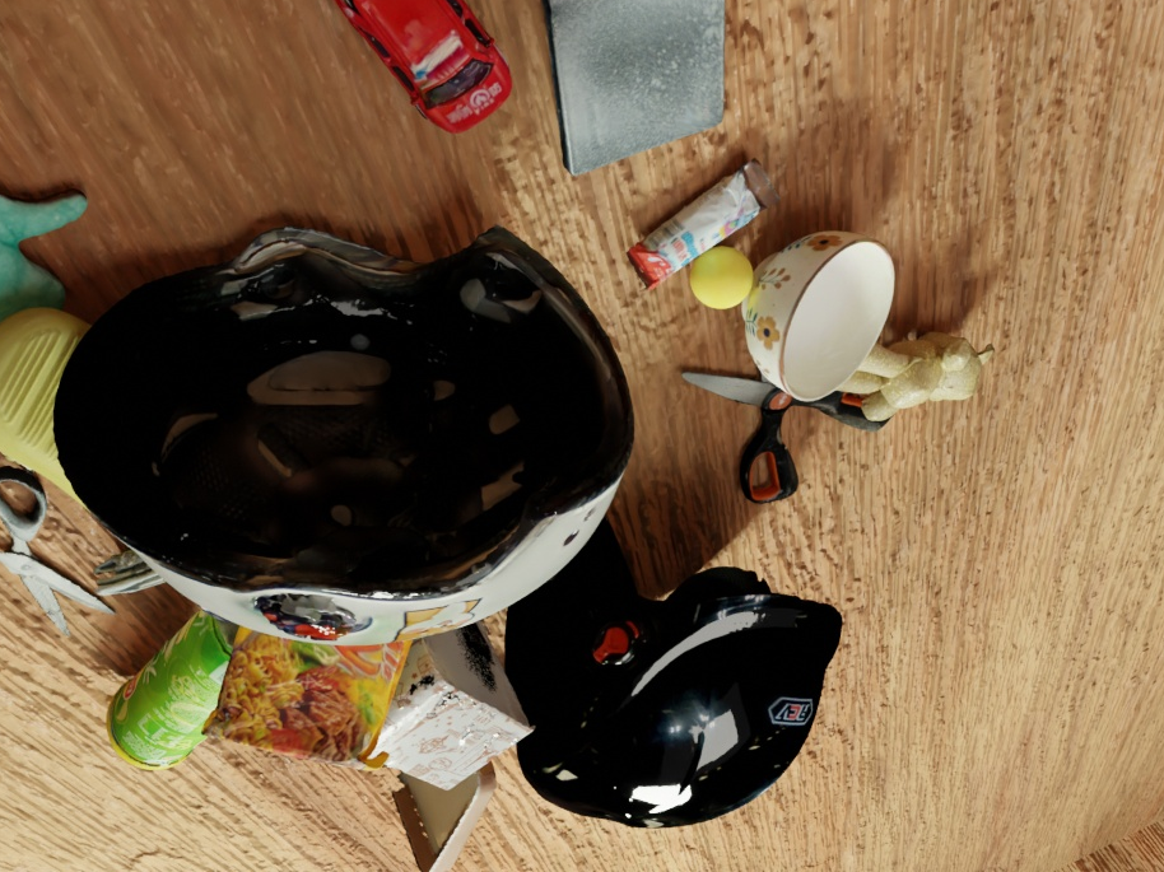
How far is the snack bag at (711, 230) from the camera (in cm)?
72.7
